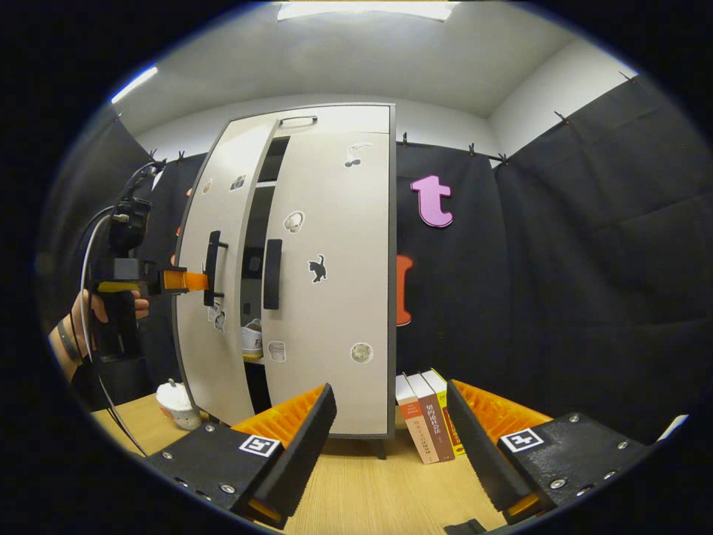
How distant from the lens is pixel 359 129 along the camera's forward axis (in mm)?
520

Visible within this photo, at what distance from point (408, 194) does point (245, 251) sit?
2.316ft

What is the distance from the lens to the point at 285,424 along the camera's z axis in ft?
0.305

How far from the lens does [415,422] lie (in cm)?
41.2

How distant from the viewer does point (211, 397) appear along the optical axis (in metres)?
0.392

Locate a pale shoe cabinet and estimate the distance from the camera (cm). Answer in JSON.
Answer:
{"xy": [333, 297], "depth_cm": 44.1}

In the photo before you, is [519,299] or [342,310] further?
[519,299]

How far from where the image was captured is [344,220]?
46.1 cm

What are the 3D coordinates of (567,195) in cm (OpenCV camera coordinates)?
(75.0, -31.3, 57.2)

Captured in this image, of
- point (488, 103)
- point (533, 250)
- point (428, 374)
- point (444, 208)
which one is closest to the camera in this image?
point (428, 374)

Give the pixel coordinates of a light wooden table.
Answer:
[370, 490]

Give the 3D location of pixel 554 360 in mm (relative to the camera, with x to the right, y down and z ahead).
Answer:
(679, 369, 555)

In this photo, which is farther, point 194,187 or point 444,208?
point 444,208

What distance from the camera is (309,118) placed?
53.8 centimetres

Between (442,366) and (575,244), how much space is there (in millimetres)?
731

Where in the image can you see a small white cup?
(175, 405)

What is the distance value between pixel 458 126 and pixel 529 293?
162.8 centimetres

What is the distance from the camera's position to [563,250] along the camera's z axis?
0.603 m

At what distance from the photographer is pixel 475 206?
3.071 feet

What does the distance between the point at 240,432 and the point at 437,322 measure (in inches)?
34.82
